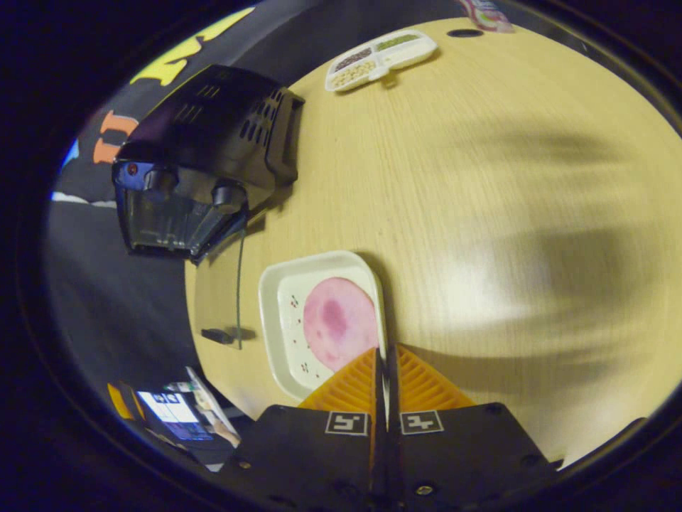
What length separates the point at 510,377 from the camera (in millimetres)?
89

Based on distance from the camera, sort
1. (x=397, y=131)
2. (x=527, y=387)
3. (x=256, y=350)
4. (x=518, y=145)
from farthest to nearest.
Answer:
(x=256, y=350), (x=397, y=131), (x=518, y=145), (x=527, y=387)

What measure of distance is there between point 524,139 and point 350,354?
0.220 m

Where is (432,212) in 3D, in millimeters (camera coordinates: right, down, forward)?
(62, -35, 142)

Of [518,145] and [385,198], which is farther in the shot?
[385,198]

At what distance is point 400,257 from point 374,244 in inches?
0.98

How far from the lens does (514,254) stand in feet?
0.342

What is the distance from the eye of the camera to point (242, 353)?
29.9cm

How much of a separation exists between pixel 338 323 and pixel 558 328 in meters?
0.152

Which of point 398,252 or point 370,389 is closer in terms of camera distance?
point 370,389

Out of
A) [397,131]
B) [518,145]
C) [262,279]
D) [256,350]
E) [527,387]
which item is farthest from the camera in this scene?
[256,350]

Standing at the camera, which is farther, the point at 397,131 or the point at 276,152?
the point at 276,152

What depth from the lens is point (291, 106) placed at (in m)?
0.276

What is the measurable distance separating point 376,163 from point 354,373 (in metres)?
0.178

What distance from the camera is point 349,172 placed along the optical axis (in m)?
0.196

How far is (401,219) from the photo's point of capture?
158mm

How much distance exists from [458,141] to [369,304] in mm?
151

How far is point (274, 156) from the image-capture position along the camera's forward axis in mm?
213

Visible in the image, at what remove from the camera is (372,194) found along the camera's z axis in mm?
177

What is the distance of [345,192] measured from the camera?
19.6 cm

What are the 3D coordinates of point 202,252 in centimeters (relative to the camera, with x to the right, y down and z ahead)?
(-26.9, -0.9, 37.2)

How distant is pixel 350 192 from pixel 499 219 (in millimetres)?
125

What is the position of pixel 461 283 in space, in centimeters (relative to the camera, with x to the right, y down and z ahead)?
(7.3, 1.9, 12.3)
